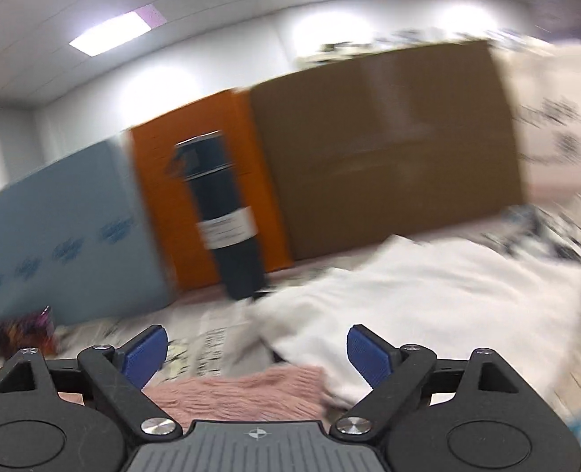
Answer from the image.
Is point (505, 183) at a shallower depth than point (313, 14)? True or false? True
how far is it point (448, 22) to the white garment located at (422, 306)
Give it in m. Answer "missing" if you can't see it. 4.81 meters
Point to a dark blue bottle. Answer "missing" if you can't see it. (229, 230)
